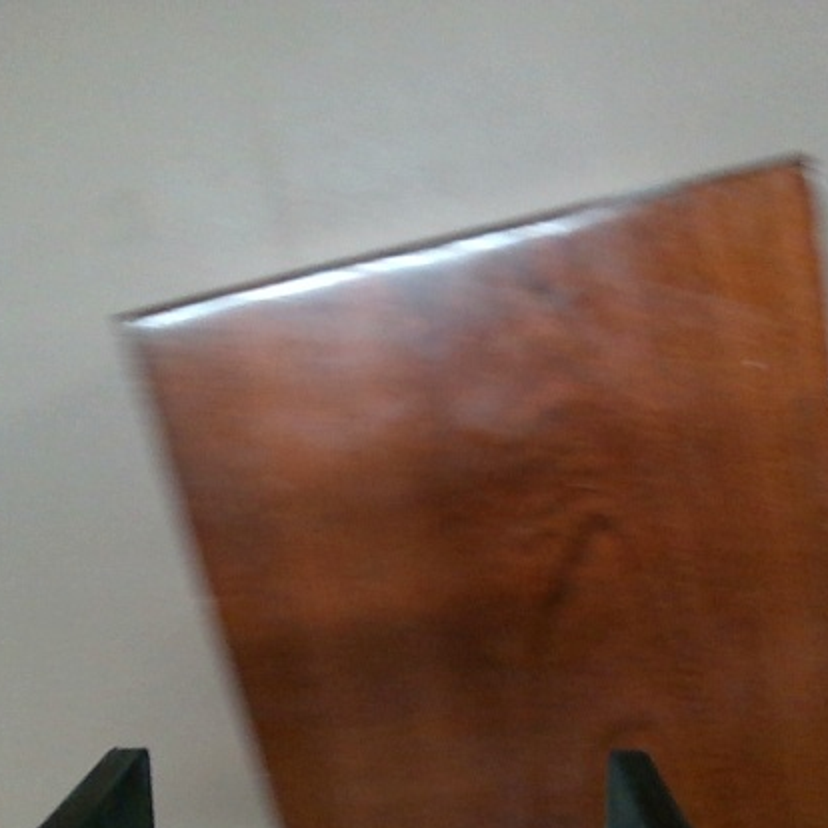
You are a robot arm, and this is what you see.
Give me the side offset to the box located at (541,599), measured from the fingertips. Estimate: 5.5 centimetres to the right.
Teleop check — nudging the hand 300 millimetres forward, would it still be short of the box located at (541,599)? No
